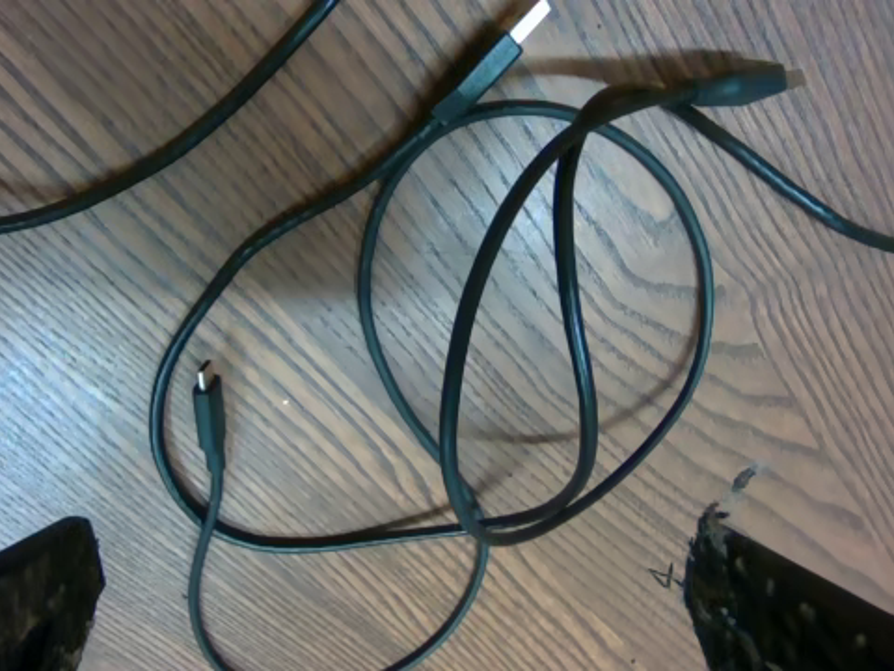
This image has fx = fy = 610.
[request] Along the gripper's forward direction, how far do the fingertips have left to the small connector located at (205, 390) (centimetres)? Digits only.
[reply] 10.1
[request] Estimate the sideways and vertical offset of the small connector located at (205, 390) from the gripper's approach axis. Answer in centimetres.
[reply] 6.3 to the left, then 3.2 down
